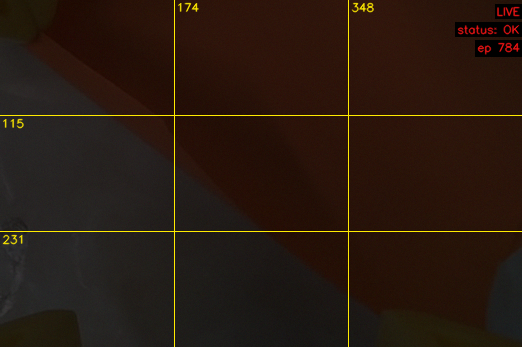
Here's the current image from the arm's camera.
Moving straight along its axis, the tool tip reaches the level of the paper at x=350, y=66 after 63 millimetres.
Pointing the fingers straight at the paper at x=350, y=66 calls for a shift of 28 millimetres right and 20 millimetres up.
